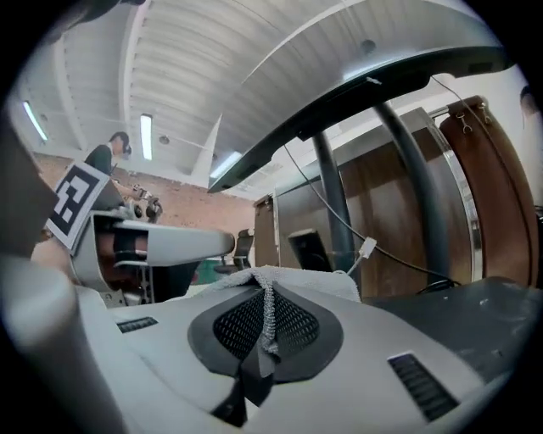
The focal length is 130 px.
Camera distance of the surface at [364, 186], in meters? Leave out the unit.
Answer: 0.381
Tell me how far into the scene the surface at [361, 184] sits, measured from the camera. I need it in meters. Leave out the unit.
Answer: 0.391
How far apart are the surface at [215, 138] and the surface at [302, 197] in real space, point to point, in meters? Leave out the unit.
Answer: 2.939
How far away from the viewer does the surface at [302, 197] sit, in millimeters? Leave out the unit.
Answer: 609
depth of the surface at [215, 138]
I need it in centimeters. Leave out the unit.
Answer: 255.4
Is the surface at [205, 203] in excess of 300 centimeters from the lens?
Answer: yep
